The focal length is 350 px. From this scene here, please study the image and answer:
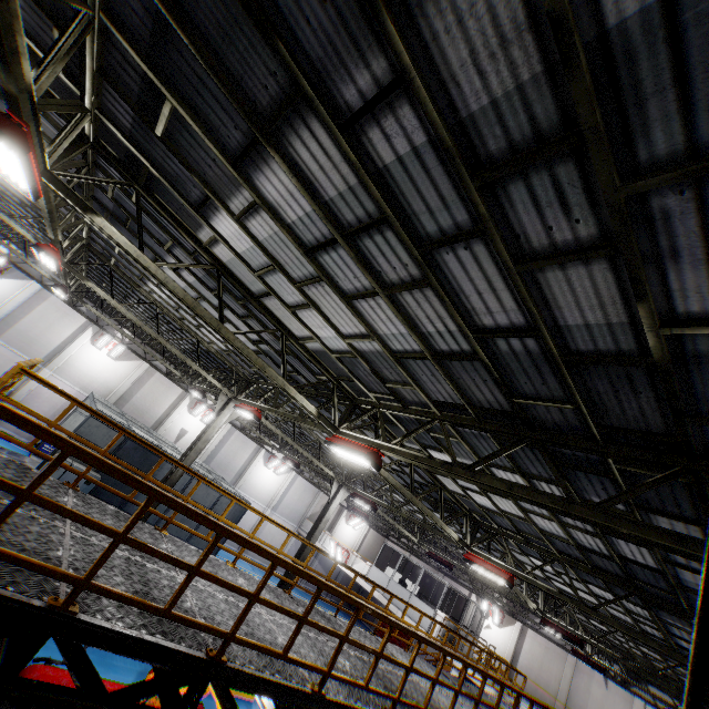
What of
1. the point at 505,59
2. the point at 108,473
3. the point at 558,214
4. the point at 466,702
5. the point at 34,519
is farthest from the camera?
the point at 466,702

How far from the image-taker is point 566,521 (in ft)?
27.4

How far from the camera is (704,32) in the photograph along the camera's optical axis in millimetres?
1807

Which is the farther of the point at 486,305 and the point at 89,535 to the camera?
the point at 89,535

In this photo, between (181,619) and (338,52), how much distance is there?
6.06 metres

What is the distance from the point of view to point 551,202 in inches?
113

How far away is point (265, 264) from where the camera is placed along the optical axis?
638 cm

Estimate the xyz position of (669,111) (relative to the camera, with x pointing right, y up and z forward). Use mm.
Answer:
(1861, 1436, 2094)

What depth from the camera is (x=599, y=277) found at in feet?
10.3

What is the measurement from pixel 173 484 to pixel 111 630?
10.9 m

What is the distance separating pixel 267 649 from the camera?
4.89 meters

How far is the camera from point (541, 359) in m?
4.40

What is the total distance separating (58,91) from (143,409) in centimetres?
2483

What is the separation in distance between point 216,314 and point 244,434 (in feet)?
74.3

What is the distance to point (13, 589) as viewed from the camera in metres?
3.41

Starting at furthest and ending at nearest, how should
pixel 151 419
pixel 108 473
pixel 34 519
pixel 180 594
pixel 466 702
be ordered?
pixel 151 419
pixel 466 702
pixel 34 519
pixel 180 594
pixel 108 473

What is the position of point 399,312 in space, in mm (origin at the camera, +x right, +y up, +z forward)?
(654, 606, 5168)

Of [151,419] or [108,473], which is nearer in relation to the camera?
[108,473]

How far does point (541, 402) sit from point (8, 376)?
347 inches

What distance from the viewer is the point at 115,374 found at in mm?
25219

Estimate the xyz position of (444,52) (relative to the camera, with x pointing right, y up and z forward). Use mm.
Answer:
(627, 2097, 2463)

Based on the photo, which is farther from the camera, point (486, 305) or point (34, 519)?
point (34, 519)

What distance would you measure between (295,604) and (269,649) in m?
4.72
